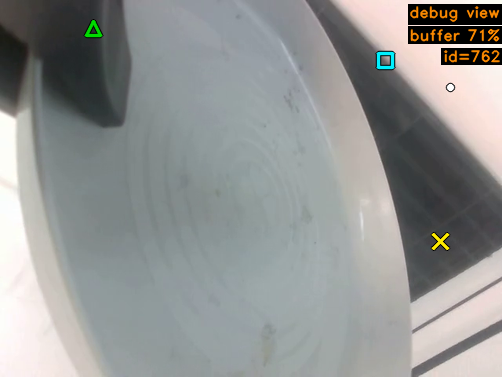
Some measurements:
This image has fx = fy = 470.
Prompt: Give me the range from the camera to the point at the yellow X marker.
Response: 56.4 cm

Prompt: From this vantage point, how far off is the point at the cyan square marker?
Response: 48.6 cm

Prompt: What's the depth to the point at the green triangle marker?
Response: 7.2 cm

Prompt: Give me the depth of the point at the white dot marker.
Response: 50.6 cm

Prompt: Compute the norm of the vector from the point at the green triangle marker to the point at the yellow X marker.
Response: 55.6 cm

